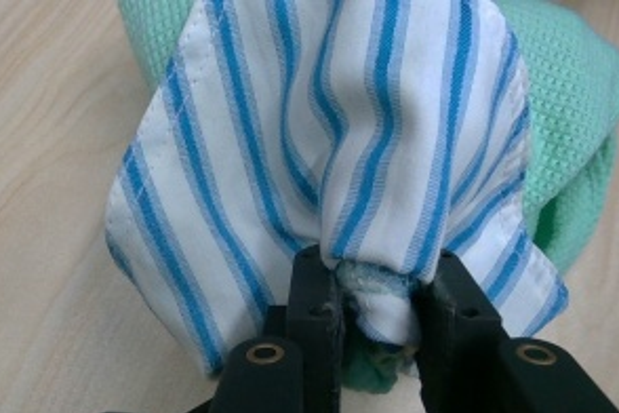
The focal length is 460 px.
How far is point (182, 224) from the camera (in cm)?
9.5
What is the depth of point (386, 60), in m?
0.075
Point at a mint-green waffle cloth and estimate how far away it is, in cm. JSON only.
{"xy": [588, 83], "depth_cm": 10.8}
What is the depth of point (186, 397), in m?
0.129
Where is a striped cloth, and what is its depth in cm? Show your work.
Location: (333, 129)
Opposite edges: (111, 198), (527, 148)
Size in pixels = sqrt((527 - 111)^2 + (198 - 148)^2) = 419 px
True size: about 8.6 cm
Depth = focal length * true size / size in pixels = 460 * 8.6 / 419 = 9.4 cm
